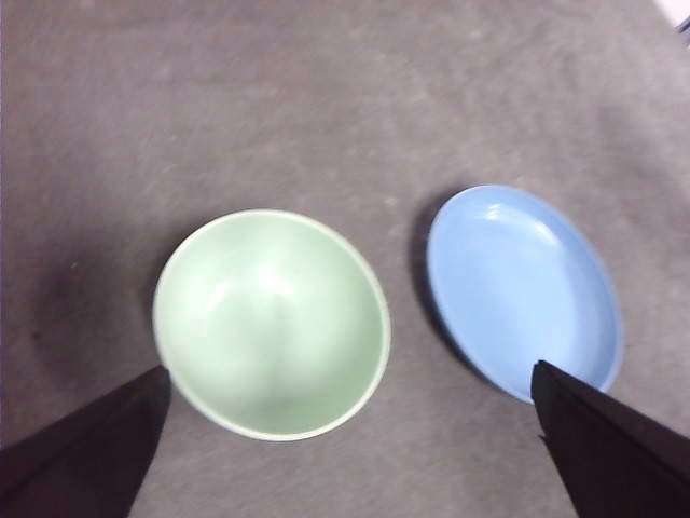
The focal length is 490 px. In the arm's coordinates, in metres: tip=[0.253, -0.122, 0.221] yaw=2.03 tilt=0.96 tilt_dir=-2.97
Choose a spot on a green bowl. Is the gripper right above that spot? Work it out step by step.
Green bowl: at (272, 321)
Where the gripper would land: (224, 479)
Error right in the picture ≈ 0.017 m
Error up in the picture ≈ 0.098 m
Picture right, in the arm's axes = (cos(yaw), sin(yaw)) = (cos(2.03), sin(2.03)) = (-0.443, 0.896)
Picture up, in the arm's axes = (-sin(yaw), cos(yaw)) = (-0.896, -0.443)
Move = error right × picture right + error up × picture up = 0.017 × (-0.443, 0.896) + 0.098 × (-0.896, -0.443) = (-0.095, -0.028) m
New position = tip + move = (0.253, -0.122) + (-0.095, -0.028) = (0.158, -0.150) m
Length of the move = √((-0.095)² + (-0.028)²) = 0.099 m
Lined up (within 0.02 m)? 0.099 ≥ 0.02, so no
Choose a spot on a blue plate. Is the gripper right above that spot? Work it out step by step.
Blue plate: at (523, 291)
Where the gripper would land: (224, 479)
Error right in the picture ≈ 0.242 m
Error up in the picture ≈ 0.163 m
Picture right, in the arm's axes = (cos(yaw), sin(yaw)) = (cos(2.03), sin(2.03)) = (-0.443, 0.896)
Picture up, in the arm's axes = (-sin(yaw), cos(yaw)) = (-0.896, -0.443)
Move = error right × picture right + error up × picture up = 0.242 × (-0.443, 0.896) + 0.163 × (-0.896, -0.443) = (-0.253, 0.145) m
New position = tip + move = (0.253, -0.122) + (-0.253, 0.145) = (0.000, 0.023) m
Length of the move = √((-0.253)² + 0.145²) = 0.292 m
Lined up (within 0.02 m)? 0.292 ≥ 0.02, so no
